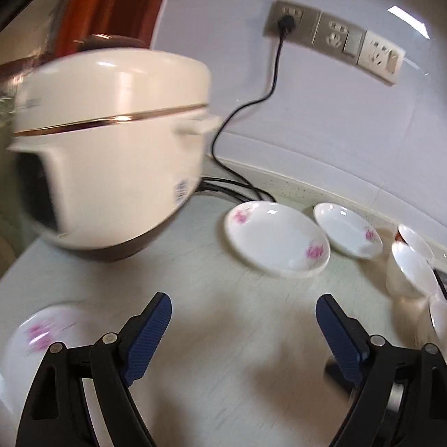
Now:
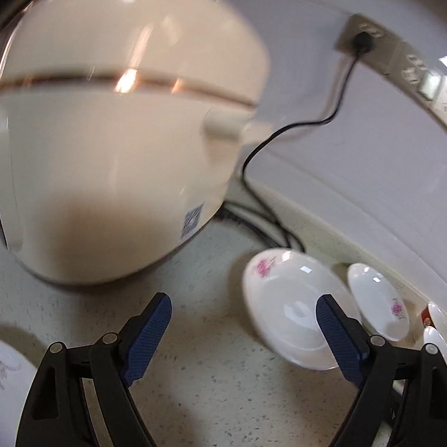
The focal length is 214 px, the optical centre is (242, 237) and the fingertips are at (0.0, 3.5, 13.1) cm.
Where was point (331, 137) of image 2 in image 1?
[276, 107]
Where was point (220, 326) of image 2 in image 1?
[214, 260]
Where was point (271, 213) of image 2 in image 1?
[243, 179]
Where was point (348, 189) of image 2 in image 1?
[300, 145]
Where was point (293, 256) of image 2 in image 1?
[262, 204]
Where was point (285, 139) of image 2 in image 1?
[238, 119]
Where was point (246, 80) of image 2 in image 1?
[195, 93]
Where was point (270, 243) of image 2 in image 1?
[244, 199]
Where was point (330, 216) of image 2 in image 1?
[290, 170]
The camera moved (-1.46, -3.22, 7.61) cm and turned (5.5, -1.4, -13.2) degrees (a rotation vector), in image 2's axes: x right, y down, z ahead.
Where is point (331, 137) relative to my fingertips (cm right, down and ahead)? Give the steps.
Match in image 1: (276, 107)
Lens distortion: too large to triangulate
Estimated depth ≈ 26.1 cm
Right of the camera ≈ 12.6 cm
Down from the camera ≈ -14.2 cm
From the fingertips = (right, down, depth) - fingertips = (12.6, -14.2, 26.1) - (0.0, 3.5, 13.1) = (12.6, -17.7, 13.0) cm
Between the fingers? no
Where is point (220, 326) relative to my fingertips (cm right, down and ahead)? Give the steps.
Match in image 1: (214, 260)
Lens distortion: too large to triangulate
Estimated depth ≈ 16.8 cm
Right of the camera ≈ -1.9 cm
Down from the camera ≈ 7.4 cm
From the fingertips = (right, down, depth) - fingertips = (-1.9, 7.4, 16.8) - (0.0, 3.5, 13.1) = (-1.9, 3.9, 3.7) cm
Between the fingers? no
